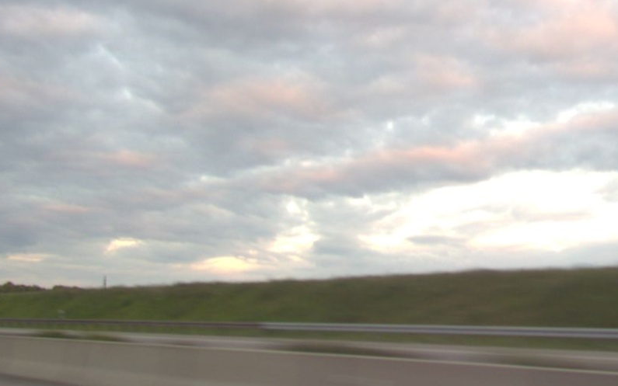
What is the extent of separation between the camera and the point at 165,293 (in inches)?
2520

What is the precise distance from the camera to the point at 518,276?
1502 inches

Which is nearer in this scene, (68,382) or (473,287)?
(68,382)

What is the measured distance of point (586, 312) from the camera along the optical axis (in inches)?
1234

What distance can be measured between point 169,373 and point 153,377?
1.41 feet

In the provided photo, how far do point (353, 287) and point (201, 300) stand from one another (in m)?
15.5

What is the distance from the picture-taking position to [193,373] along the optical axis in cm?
1155

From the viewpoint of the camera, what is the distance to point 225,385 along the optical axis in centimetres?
1087

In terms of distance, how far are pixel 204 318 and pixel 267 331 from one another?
14.3 meters

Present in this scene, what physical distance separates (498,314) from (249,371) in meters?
26.4

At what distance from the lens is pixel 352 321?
4182 centimetres

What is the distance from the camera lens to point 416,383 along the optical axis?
8111mm

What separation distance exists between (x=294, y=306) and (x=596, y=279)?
65.8ft

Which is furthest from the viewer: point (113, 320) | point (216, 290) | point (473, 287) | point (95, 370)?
point (113, 320)

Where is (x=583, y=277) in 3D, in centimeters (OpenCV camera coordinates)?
(1251, 367, 3392)

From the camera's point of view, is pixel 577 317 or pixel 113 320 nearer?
pixel 577 317

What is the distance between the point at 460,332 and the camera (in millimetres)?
30254

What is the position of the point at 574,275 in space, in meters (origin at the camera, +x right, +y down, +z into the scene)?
(12.25, 3.62, 34.44)

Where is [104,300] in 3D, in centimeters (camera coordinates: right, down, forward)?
(-1717, 913, 6970)

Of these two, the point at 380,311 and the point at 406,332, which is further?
the point at 380,311

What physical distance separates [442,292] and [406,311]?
7.02 feet

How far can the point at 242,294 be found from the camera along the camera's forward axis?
54.4m

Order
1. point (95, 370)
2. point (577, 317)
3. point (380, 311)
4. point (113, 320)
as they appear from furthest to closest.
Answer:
point (113, 320), point (380, 311), point (577, 317), point (95, 370)
